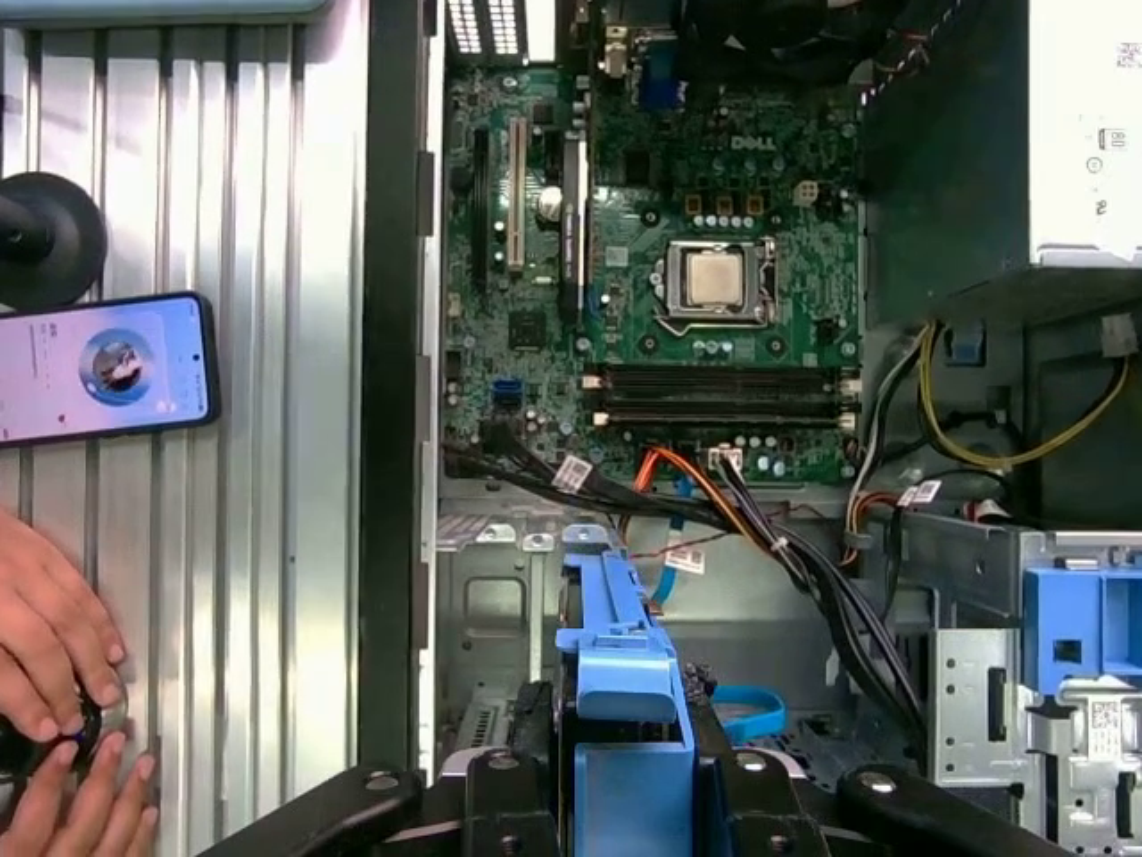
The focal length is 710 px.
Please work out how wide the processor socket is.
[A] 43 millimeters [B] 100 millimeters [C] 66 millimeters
C
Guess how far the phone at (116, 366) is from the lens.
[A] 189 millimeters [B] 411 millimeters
B
